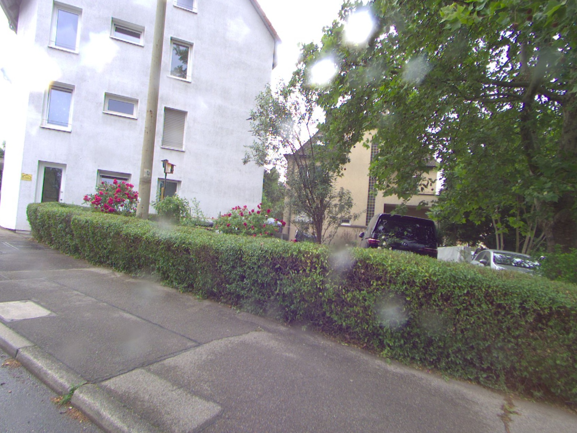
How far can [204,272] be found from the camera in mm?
5506

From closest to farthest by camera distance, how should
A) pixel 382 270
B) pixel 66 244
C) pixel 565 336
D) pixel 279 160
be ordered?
pixel 565 336
pixel 382 270
pixel 279 160
pixel 66 244

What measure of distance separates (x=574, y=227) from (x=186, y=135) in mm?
12446

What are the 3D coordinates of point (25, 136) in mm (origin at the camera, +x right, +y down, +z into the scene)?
(-8954, -2626, 11840)

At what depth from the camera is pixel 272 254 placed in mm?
4796

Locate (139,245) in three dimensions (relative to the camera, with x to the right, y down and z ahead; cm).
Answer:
(-274, 52, 642)

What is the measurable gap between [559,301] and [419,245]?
246 inches

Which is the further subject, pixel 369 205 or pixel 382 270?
pixel 369 205

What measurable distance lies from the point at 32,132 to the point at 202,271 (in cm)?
1045

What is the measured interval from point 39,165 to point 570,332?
1450 cm

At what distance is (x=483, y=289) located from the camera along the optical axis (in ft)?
11.2

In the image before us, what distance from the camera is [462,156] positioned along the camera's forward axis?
21.0ft

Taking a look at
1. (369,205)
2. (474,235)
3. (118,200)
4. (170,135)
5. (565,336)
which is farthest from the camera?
(369,205)

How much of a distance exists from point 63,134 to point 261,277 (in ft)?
36.9

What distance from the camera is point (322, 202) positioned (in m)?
6.64

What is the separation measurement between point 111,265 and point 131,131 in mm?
7499

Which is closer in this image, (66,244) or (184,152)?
(66,244)

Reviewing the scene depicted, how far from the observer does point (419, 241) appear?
368 inches

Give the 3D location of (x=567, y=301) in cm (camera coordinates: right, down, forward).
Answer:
(237, 70, 311)

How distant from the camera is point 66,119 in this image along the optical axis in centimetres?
1272

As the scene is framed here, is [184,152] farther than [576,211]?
Yes

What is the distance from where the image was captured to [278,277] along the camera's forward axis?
4.71 meters

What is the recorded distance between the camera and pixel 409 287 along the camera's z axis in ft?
12.3
